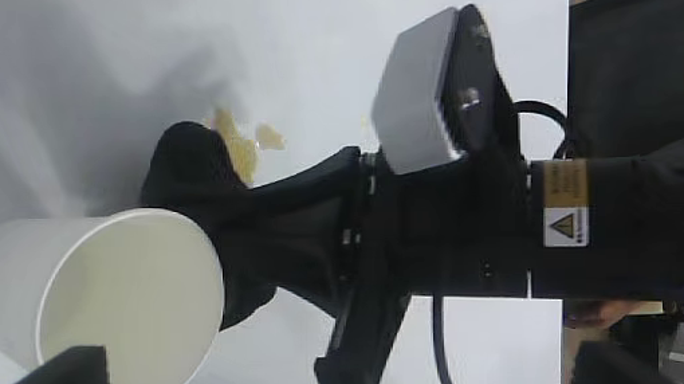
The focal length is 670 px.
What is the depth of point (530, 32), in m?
0.644
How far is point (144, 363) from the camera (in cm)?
25.0
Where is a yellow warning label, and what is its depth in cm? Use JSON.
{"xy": [567, 185], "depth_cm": 22.8}
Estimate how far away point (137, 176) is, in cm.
31.1
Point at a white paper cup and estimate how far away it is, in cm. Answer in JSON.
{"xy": [129, 281], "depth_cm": 27.5}
